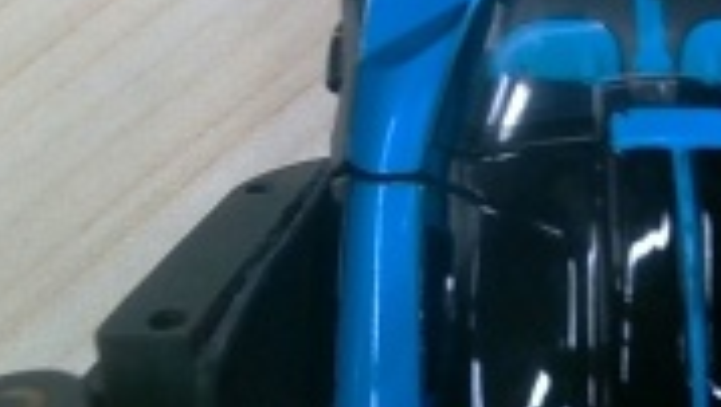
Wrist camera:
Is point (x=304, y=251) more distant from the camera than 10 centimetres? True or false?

false

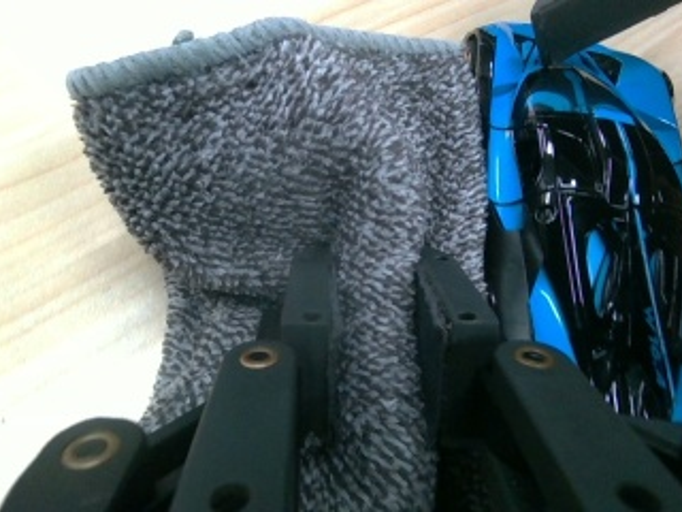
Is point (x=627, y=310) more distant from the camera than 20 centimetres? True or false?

false

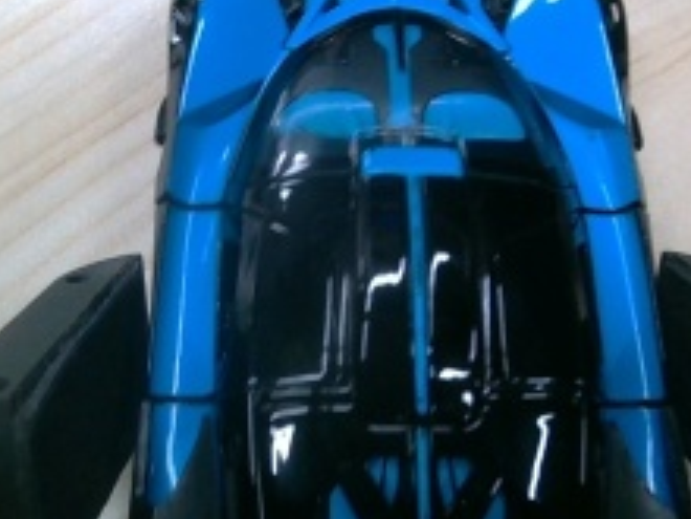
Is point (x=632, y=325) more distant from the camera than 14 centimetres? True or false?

false

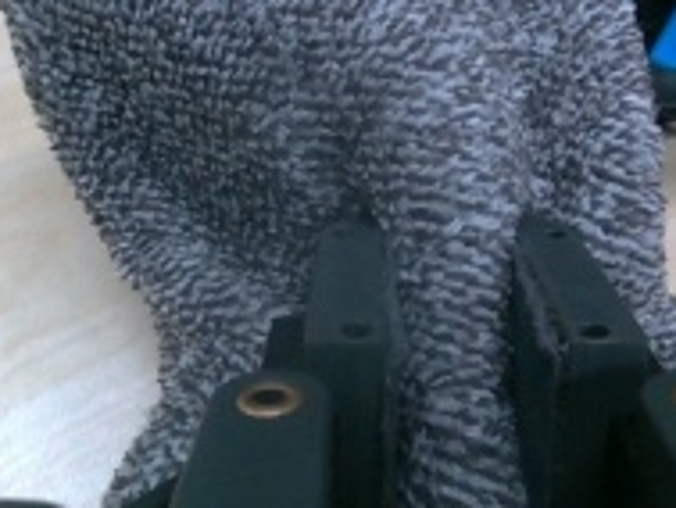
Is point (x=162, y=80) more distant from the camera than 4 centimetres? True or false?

true

